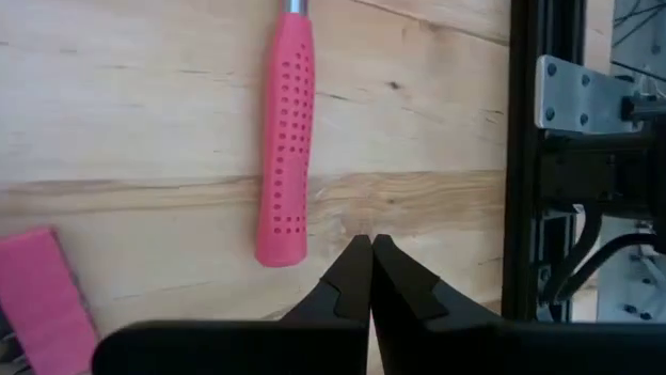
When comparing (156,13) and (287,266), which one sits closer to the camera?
(156,13)

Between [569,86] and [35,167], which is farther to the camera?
[569,86]

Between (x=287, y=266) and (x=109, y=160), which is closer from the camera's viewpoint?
(x=109, y=160)

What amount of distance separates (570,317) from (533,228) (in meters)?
0.099

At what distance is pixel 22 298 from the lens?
109 millimetres

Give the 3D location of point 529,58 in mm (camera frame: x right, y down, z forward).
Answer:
(139, -91, 242)

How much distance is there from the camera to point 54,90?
0.113m

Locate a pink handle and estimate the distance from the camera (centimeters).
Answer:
(285, 135), 15.0 centimeters

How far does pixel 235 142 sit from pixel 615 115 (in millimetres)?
313

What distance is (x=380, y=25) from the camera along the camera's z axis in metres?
0.186

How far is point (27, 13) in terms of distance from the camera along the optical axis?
10.8 centimetres

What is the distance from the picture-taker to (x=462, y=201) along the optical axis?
9.25 inches

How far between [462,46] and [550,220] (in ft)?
0.481

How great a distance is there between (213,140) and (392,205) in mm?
105

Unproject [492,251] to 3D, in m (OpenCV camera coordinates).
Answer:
(0.119, 0.048, 0.257)

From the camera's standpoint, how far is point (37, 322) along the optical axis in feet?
0.364

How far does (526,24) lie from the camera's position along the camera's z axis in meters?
0.245

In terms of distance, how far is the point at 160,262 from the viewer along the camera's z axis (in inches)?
5.26
